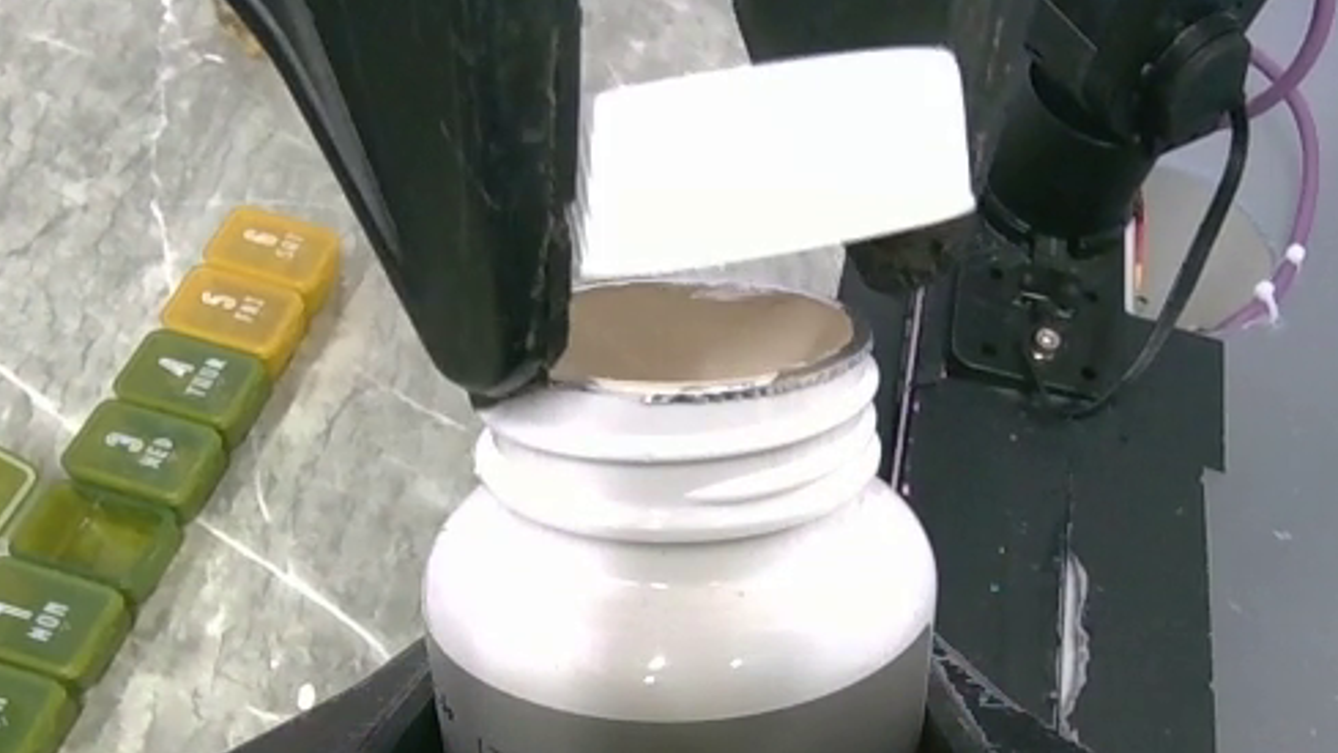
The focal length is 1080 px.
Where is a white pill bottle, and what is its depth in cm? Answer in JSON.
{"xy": [682, 642], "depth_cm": 8.5}
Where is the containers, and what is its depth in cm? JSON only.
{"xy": [121, 488], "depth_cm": 32.3}
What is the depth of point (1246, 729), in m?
0.357
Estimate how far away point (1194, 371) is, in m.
0.431
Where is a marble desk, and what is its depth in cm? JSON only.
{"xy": [39, 64], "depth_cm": 43.3}
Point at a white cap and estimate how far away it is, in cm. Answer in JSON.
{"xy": [772, 160], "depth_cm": 7.2}
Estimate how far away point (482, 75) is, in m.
0.064
